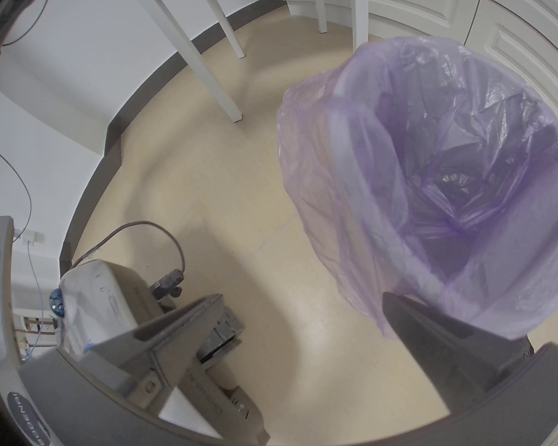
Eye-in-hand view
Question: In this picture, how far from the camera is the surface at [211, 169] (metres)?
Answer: Looks like 0.432m.

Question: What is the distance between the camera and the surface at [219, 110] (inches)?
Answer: About 18.9in.

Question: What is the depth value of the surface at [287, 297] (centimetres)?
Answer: Roughly 31.4cm.

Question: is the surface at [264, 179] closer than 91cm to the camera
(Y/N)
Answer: Y

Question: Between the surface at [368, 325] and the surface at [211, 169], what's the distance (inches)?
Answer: That's roughly 18.8in.

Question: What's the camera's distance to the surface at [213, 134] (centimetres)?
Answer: About 46.0cm from the camera.

